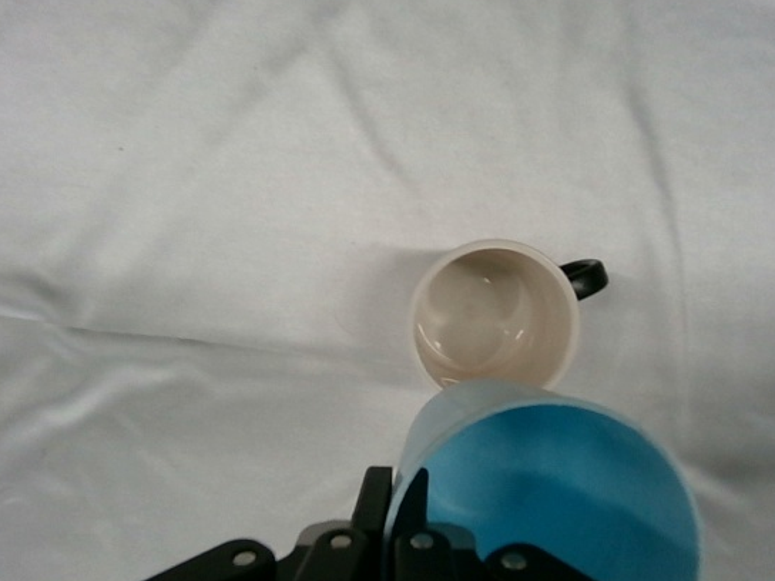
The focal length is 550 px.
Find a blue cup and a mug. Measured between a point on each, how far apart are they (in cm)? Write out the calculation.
Blue cup: at (546, 500), depth ≈ 19.5 cm
Mug: at (495, 316), depth ≈ 38.0 cm
Difference across the image ≈ 6.2 cm
Depth difference = 38.0 − 19.5 = 18.5 cm
Distance = √(difference across the image² + depth difference²) = √(6.2² + 18.5²) = 19.5 cm
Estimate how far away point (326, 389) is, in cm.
38.0
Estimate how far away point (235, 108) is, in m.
0.361
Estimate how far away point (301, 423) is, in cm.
38.1
